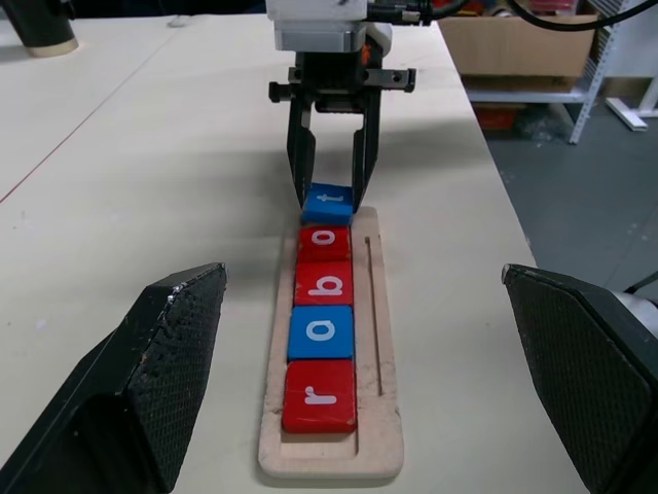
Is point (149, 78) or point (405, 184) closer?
point (405, 184)

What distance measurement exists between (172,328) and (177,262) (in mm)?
192

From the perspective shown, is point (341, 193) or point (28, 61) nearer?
point (341, 193)

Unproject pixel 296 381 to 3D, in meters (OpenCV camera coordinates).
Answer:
(-0.014, 0.060, 0.183)

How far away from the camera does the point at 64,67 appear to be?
519 mm

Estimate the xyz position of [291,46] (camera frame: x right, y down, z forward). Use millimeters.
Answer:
(-18, -103, 208)

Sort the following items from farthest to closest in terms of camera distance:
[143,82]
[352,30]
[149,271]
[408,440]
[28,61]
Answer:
[28,61], [143,82], [149,271], [352,30], [408,440]

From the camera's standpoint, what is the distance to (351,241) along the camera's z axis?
0.26 metres

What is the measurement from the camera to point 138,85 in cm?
46.3

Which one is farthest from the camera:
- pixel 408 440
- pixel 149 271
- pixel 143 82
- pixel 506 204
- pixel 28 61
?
pixel 28 61

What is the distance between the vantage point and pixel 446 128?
1.219 feet

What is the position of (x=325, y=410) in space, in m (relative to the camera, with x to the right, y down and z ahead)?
(-0.001, 0.069, 0.173)

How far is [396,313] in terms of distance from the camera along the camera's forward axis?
0.22 meters

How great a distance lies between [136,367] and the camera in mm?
61

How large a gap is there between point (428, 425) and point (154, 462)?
138 millimetres

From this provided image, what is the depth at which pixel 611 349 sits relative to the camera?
6.5 cm

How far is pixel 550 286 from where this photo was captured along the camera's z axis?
0.08 meters

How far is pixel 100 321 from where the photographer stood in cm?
22.2

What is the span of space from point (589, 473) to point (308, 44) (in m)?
0.20

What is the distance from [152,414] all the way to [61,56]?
655mm

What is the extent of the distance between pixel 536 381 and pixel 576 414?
0.01 m
